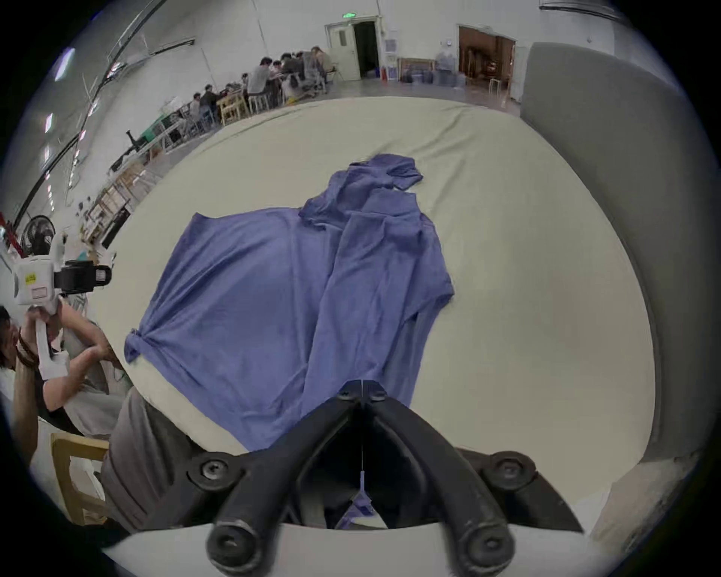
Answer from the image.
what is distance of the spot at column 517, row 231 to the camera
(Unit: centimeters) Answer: 28.6cm
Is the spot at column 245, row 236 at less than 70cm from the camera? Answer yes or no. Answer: Yes
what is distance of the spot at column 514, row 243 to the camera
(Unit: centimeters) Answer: 27.4cm
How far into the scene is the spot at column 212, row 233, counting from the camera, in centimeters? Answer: 35.3cm
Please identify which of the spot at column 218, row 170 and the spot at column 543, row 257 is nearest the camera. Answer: The spot at column 543, row 257
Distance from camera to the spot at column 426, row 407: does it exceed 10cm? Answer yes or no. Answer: Yes
